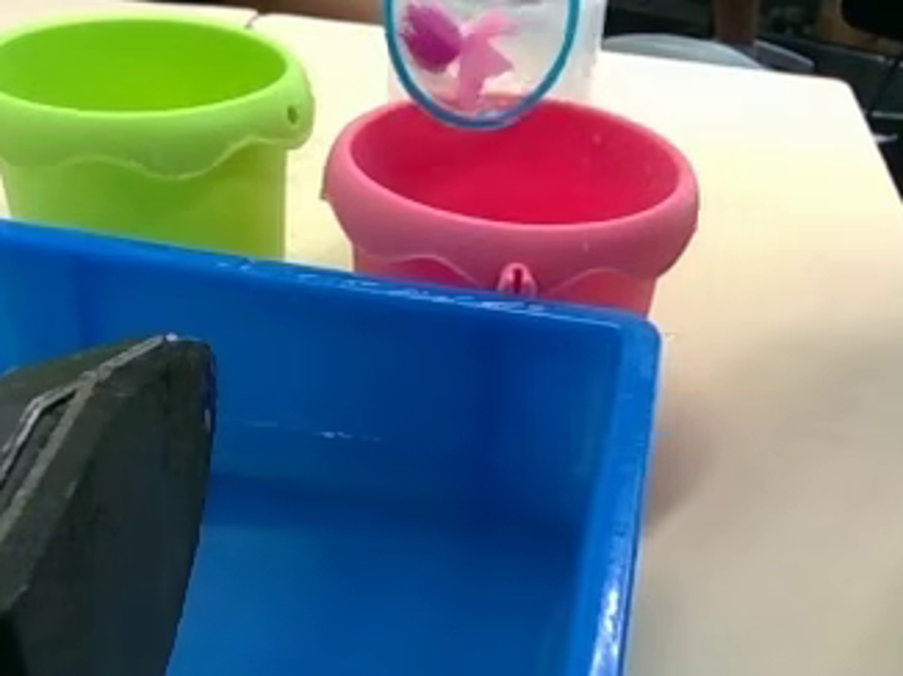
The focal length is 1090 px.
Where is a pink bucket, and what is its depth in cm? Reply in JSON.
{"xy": [571, 203], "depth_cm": 35.8}
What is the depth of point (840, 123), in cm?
60.9
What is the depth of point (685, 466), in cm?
35.1
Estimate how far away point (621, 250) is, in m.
0.29
